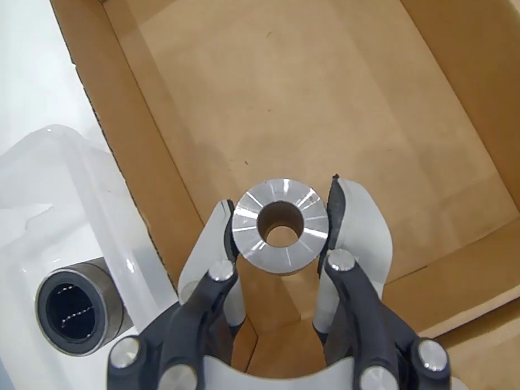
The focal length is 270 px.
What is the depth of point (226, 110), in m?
0.199
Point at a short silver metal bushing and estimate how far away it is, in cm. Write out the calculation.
Position in the image: (246, 222)
Edges: (235, 208), (323, 243)
Size in pixels = sqrt((323 - 235)^2 + (243 - 208)^2) = 95 px
True size ≈ 3.8 cm
Distance = focal length * true size / size in pixels = 270 * 3.8 / 95 = 10.8 cm
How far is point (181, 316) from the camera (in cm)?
7.3
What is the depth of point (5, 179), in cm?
12.6
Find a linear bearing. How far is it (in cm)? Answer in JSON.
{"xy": [79, 307], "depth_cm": 16.3}
